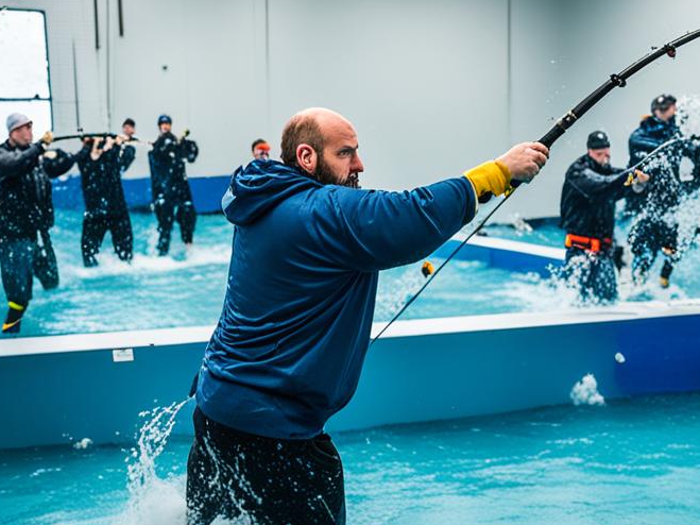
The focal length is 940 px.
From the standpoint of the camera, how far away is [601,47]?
1563 cm

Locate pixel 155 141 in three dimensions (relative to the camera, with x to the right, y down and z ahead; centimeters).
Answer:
(-230, -145, 1168)

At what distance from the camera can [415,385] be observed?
4.84 m

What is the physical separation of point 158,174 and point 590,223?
6224 mm

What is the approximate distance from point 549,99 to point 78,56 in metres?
8.04

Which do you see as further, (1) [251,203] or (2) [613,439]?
(2) [613,439]

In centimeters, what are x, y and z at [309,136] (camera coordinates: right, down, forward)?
(-12, -37, 281)

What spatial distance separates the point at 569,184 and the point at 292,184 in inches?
177

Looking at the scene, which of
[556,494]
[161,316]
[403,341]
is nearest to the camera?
[556,494]

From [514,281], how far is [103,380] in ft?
19.0

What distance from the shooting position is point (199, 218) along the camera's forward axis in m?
16.0

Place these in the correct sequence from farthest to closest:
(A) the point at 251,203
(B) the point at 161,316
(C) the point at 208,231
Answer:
(C) the point at 208,231 > (B) the point at 161,316 > (A) the point at 251,203

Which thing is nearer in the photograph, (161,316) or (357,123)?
(161,316)

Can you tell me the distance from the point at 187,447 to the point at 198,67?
11.5 m

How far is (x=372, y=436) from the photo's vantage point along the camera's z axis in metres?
4.72

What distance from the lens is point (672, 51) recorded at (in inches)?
146

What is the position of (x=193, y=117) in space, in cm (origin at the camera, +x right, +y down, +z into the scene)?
(-246, -232, 1546)

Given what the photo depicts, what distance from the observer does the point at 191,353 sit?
4658mm

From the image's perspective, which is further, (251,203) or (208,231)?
(208,231)

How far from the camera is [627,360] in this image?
511cm

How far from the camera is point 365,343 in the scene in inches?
116

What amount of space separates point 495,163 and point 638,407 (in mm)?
2699

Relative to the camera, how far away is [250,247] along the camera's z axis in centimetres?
278
